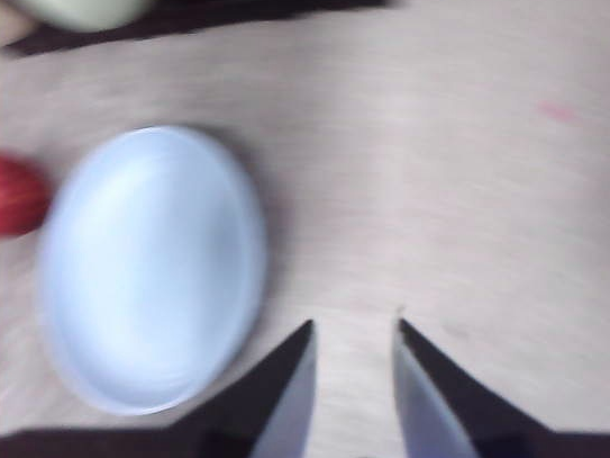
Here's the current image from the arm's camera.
By how much should the gripper move forward to bring its tips level with the plate at (153, 263)? Reply in plain English.
Answer:
Approx. 23.2 centimetres.
Give me the side offset to the plate at (153, 263), measured from the fingertips. Reply in plain English.
Answer:
About 15.3 centimetres to the left.
